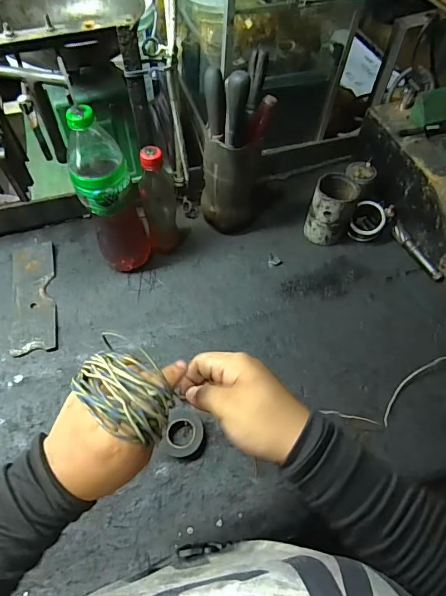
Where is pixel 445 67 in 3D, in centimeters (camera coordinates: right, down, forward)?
(97.1, -100.9, 179.0)

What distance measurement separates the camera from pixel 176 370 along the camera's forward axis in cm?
29.4

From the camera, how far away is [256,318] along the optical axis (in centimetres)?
63.6

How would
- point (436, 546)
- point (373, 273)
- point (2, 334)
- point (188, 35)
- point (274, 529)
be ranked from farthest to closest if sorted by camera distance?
point (188, 35), point (373, 273), point (2, 334), point (274, 529), point (436, 546)

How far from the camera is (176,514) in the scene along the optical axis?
49.6 cm

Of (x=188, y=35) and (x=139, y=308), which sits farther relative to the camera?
(x=188, y=35)

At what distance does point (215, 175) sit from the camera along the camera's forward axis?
0.617 metres

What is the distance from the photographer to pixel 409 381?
579 millimetres

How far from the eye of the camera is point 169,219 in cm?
65.5

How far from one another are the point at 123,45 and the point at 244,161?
8.64 inches

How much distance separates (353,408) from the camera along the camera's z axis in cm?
56.8

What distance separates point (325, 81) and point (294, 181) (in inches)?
7.11

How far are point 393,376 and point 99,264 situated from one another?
50.5 cm

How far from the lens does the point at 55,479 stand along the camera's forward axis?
0.284m

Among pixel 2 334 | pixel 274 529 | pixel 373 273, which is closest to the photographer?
pixel 274 529

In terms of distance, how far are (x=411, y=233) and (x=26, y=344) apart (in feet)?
2.201

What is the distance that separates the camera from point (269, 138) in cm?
80.0

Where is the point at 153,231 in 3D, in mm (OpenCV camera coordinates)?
(-116, -110, 657)

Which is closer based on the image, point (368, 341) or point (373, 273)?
point (368, 341)

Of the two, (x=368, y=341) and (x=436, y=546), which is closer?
(x=436, y=546)

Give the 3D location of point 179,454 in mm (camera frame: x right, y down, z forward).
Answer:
(-57, 206, 519)

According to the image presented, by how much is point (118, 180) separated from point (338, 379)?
16.48 inches

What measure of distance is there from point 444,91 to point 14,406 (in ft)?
2.734
